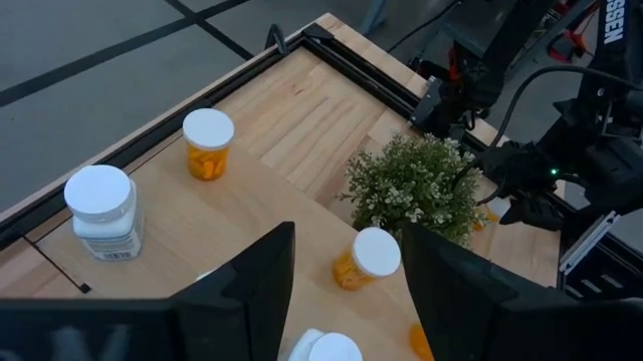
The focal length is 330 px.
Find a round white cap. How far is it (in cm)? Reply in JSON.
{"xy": [98, 196], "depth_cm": 22.0}
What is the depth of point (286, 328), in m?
0.295
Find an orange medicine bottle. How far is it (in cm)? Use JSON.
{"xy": [369, 262], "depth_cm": 28.3}
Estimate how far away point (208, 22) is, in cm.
201.3
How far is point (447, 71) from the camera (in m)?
2.151
